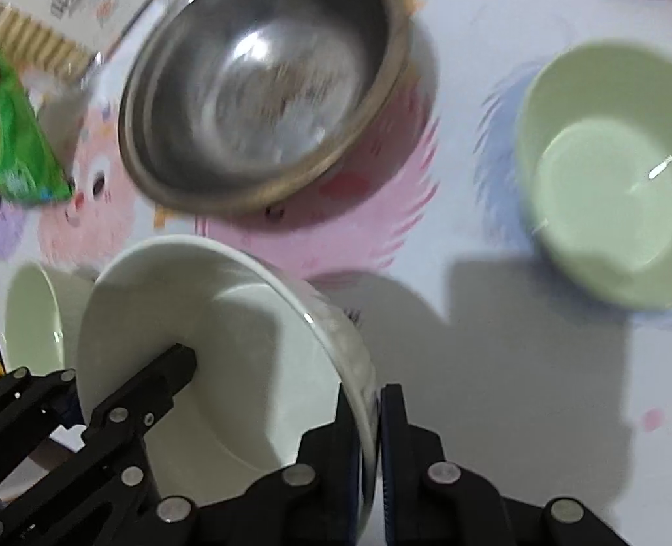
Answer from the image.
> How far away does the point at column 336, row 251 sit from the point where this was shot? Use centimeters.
Roughly 22.2cm from the viewpoint.
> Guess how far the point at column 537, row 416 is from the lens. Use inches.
7.1in.
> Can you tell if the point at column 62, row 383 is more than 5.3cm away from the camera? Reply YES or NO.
YES.
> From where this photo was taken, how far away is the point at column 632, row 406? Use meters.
It's about 0.161m away.
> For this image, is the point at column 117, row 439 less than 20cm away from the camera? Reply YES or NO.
YES.
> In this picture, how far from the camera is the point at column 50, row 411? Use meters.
Depth: 0.124m.
